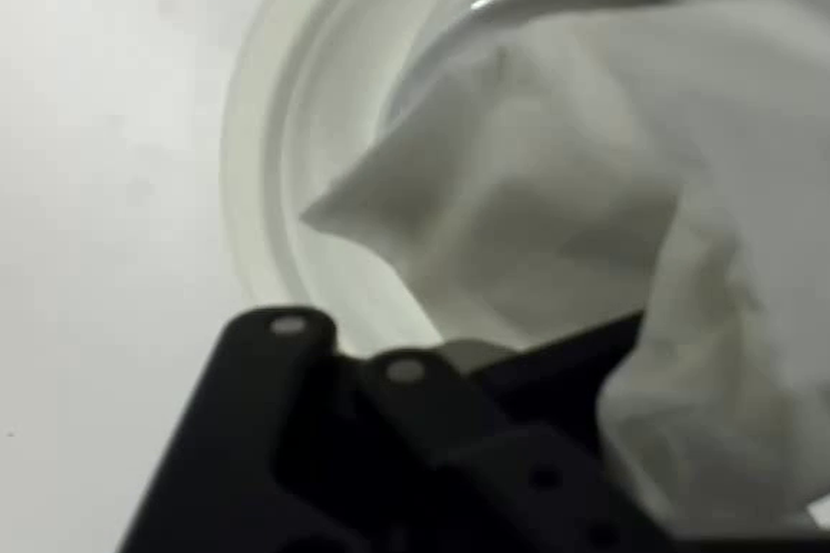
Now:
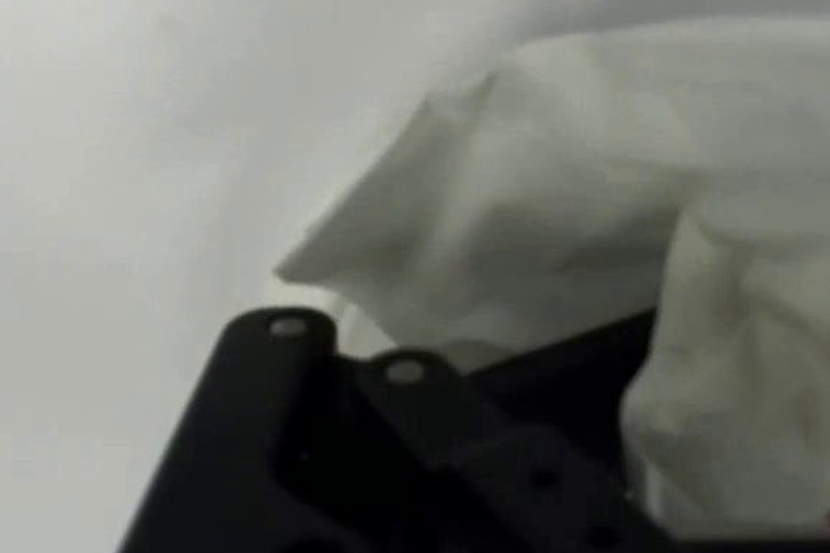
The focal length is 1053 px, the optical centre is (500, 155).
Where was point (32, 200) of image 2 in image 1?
[116, 172]
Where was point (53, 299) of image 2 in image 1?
[150, 249]
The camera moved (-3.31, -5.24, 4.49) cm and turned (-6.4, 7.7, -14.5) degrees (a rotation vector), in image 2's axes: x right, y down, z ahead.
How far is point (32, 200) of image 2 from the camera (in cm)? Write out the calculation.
Match in image 1: (116, 172)
Lens distortion: small
With the camera's turn undone = (116, 172) rotated by (6.4, -7.7, 14.5) degrees = (-33, -70)
Parallax in y = -70 - 200 = -270 px
Pixels from centre = -70 - 155 = -225 px
Depth = (focal length × move down - pixels from centre × move ahead) / parallax = (1053 × (-5.24) - (-225) × 4.49) / (-270) = (-5517.72 - (-1010.25)) / (-270) = -4507.47 / (-270) = 16.7 cm
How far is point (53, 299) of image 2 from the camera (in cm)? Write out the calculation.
Match in image 1: (150, 249)
Lens distortion: small
With the camera's turn undone = (150, 249) rotated by (6.4, -7.7, 14.5) degrees = (-13, 20)
Parallax in y = 20 - 299 = -279 px
Pixels from centre = 20 - 155 = -135 px
Depth = (focal length × move down - pixels from centre × move ahead) / parallax = (1053 × (-5.24) - (-135) × 4.49) / (-279) = (-5517.72 - (-606.15)) / (-279) = -4911.57 / (-279) = 17.6 cm
